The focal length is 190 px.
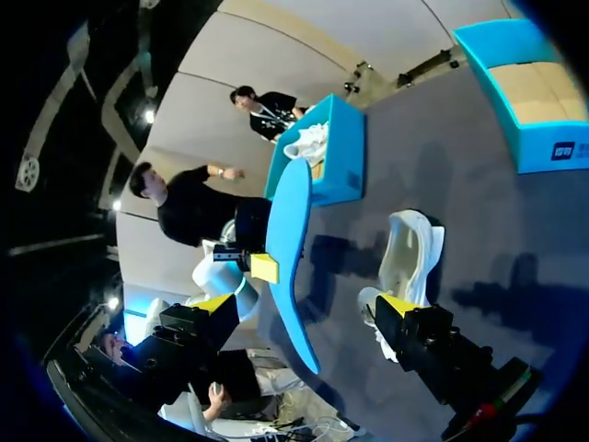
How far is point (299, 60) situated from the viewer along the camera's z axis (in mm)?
1544

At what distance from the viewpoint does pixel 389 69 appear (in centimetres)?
114.7

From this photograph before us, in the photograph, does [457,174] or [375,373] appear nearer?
[457,174]

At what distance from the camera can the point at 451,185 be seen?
0.306 meters

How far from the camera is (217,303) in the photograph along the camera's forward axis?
3.35 inches

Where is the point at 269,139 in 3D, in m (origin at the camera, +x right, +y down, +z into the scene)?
(-0.377, -0.864, 1.767)

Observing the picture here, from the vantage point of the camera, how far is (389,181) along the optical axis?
1.458ft

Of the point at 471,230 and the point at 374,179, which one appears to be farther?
the point at 374,179

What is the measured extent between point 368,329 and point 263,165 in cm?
187.1

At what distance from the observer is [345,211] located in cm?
55.9

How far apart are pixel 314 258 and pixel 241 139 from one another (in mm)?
1620

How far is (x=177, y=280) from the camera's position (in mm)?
1510

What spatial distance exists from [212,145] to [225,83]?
2.208ft

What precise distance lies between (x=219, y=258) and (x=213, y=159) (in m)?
1.782

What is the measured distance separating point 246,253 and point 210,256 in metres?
0.209

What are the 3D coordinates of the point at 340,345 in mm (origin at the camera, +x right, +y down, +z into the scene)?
(91, 330, 459)

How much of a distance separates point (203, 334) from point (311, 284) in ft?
1.907

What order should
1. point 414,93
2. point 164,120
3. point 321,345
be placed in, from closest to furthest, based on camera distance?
point 414,93 → point 321,345 → point 164,120

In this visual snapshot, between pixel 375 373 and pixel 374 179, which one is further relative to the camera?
pixel 374 179

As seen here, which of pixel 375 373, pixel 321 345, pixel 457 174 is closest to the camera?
pixel 457 174

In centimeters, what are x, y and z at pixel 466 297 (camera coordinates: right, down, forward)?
(28.4, 12.7, 24.2)

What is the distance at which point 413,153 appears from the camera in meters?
0.391

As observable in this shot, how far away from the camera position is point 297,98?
1.810m
